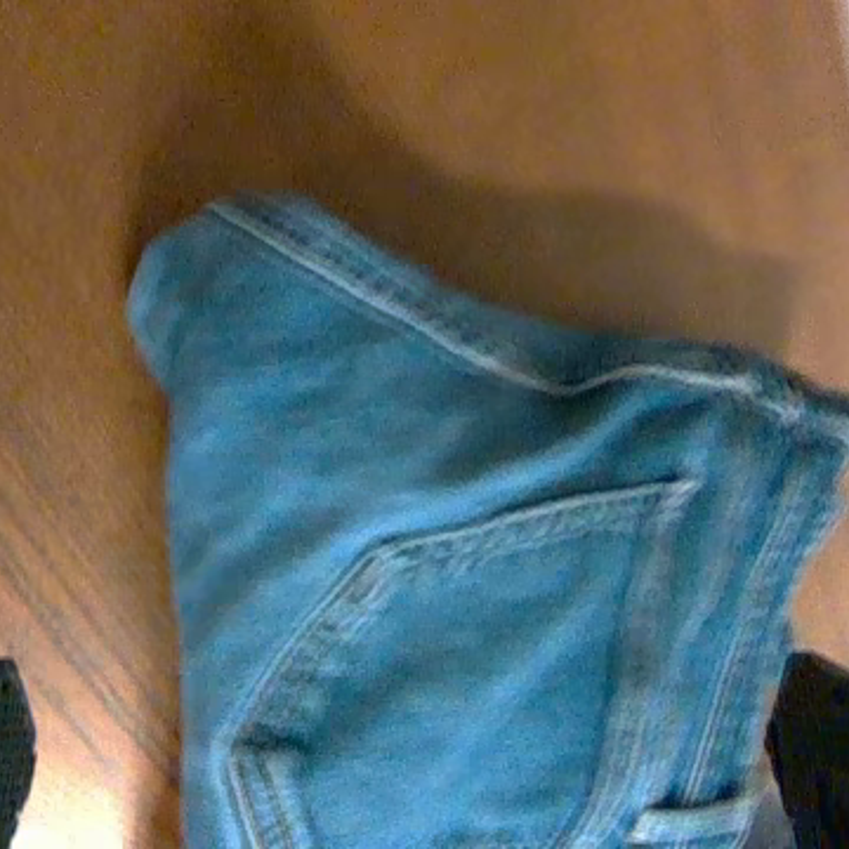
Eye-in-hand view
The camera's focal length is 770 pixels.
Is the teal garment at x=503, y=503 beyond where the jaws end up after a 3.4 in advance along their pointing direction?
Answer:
yep
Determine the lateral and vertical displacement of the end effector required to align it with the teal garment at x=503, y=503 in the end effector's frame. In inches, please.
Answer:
right 1.1 in / down 1.6 in
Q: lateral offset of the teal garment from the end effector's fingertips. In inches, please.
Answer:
right 1.1 in
